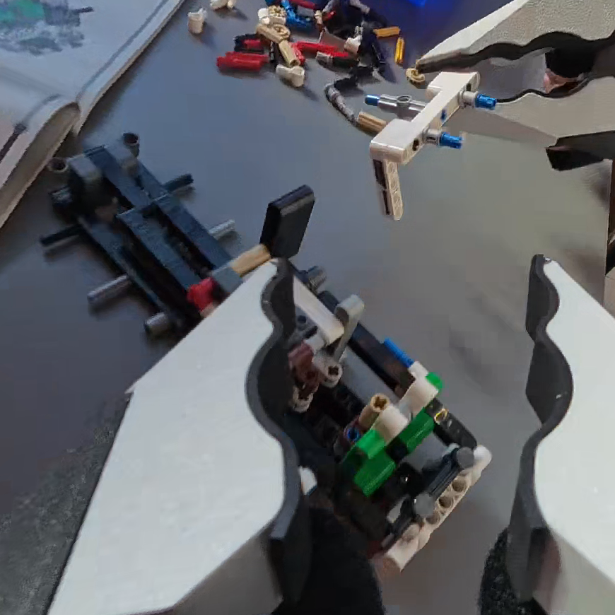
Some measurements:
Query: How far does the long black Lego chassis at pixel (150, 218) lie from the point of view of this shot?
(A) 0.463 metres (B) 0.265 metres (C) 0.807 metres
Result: B
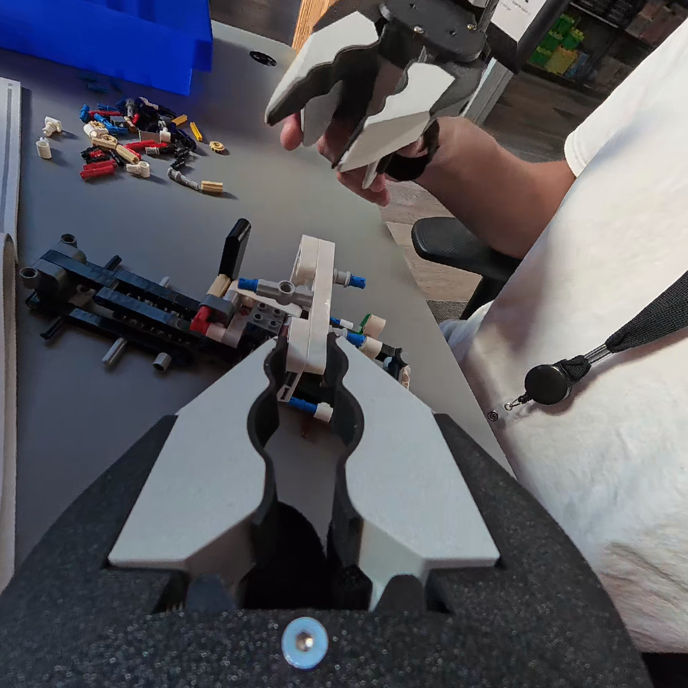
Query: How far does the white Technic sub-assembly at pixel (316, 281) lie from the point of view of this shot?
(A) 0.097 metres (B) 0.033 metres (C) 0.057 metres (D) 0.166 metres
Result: D
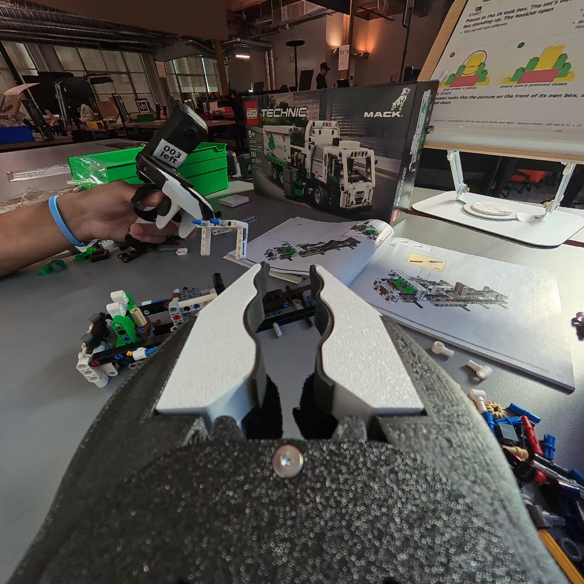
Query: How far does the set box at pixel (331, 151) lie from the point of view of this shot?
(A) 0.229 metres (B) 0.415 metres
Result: B
